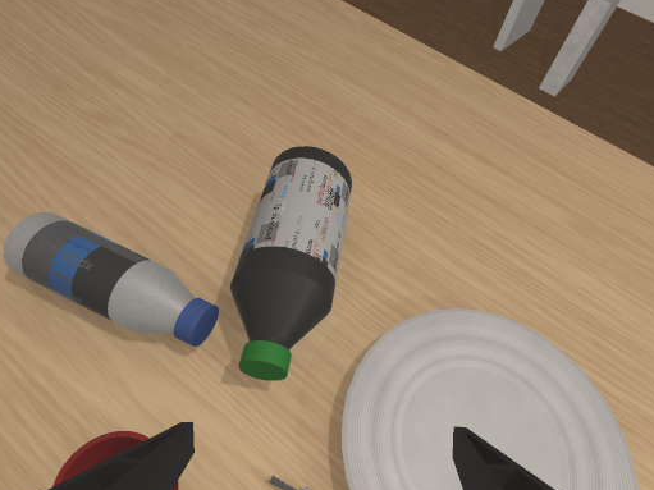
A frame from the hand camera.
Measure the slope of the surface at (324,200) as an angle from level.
Around 27°.
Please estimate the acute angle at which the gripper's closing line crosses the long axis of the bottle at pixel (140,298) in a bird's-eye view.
Around 23°.
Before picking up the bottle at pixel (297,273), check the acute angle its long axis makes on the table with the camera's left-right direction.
Around 81°.
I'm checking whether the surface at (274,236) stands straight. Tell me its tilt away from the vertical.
Around 71°.
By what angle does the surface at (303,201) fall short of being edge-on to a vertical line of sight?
Around 87°.
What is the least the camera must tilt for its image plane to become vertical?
Around 50°.
